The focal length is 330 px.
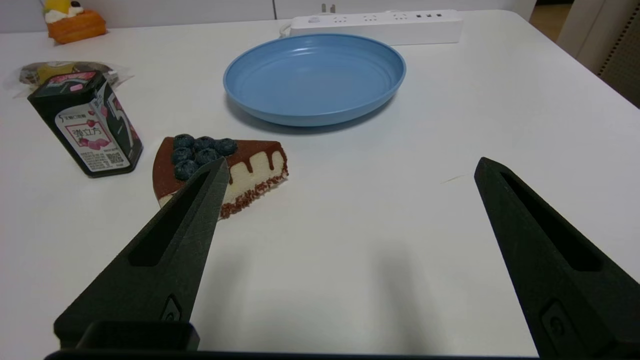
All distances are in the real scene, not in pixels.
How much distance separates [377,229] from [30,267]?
241mm

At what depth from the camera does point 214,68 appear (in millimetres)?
441

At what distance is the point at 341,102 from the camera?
346 millimetres

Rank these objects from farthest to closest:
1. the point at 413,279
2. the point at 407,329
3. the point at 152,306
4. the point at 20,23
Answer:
the point at 20,23
the point at 413,279
the point at 407,329
the point at 152,306

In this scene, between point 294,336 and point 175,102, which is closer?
point 294,336

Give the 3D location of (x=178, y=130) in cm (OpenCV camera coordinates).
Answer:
(-14.9, -5.4, 33.4)

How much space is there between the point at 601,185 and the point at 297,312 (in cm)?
25.0

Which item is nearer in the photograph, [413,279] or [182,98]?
[413,279]

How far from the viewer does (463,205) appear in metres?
0.242

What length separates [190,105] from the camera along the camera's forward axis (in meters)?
0.371

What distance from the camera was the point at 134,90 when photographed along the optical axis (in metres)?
0.405

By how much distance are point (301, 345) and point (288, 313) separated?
20 mm

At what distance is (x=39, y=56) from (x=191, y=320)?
56.4cm

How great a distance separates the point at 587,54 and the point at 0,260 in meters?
1.865

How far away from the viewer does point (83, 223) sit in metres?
0.247

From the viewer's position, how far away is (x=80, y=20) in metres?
0.539

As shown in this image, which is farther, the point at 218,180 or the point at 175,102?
the point at 175,102

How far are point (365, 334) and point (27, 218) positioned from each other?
274mm

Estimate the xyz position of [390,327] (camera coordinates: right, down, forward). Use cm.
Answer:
(3.8, 8.1, 18.0)

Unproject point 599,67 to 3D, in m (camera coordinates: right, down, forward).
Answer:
(1.147, -0.474, 1.333)

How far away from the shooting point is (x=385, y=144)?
0.985 ft

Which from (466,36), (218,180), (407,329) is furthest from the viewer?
(466,36)

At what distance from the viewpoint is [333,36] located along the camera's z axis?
0.421m
